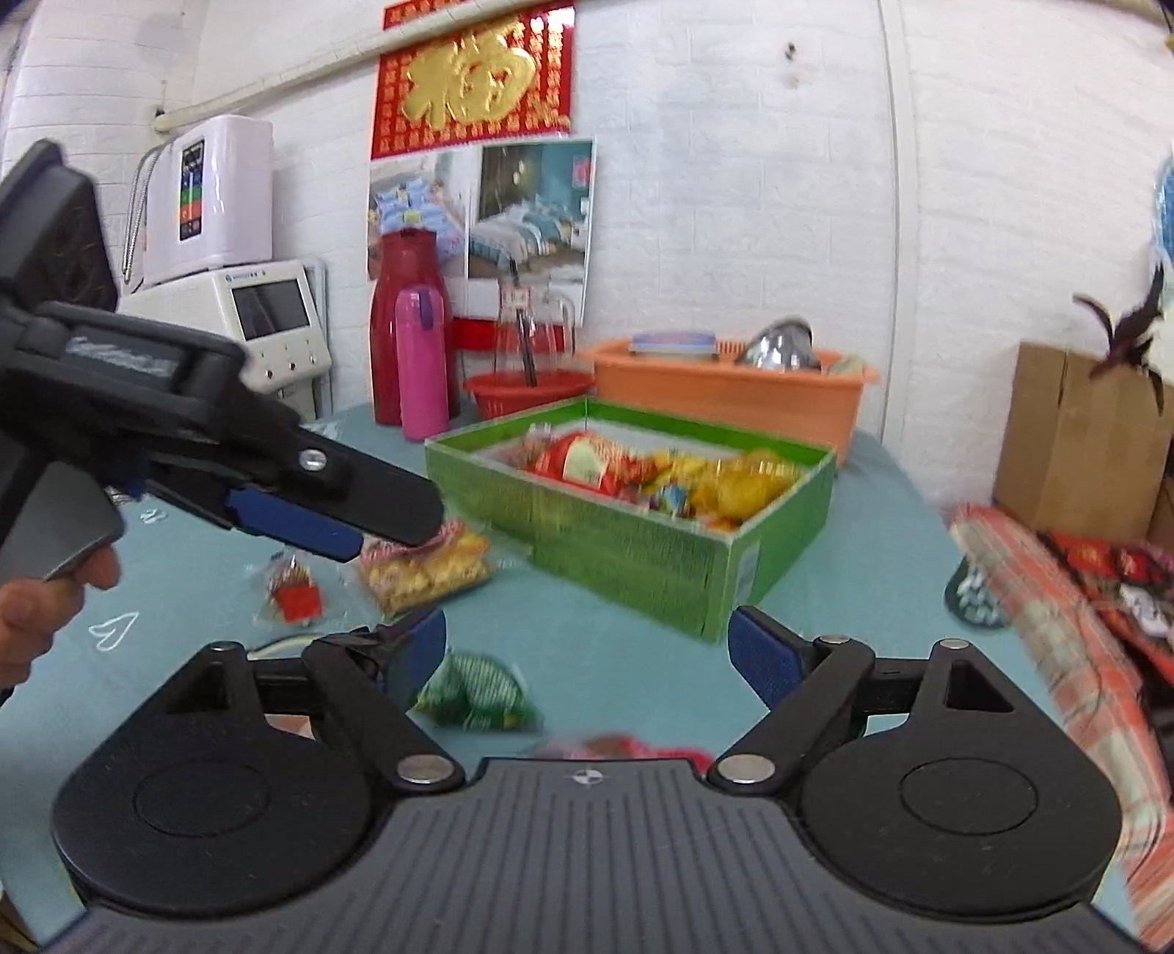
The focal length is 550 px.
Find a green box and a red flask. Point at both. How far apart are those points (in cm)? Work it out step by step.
Green box: pixel (687, 574), depth ≈ 29.3 cm
Red flask: pixel (409, 249), depth ≈ 69.0 cm
Gap across the image ≈ 47.9 cm
Depth gap = 69.0 − 29.3 = 39.7 cm
Distance = √(gap across the image² + depth gap²) = √(47.9² + 39.7²) = 62.2 cm
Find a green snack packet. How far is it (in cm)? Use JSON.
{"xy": [475, 693], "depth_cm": 22.8}
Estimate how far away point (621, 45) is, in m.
0.62
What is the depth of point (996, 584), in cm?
49.8
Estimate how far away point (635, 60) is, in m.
0.63
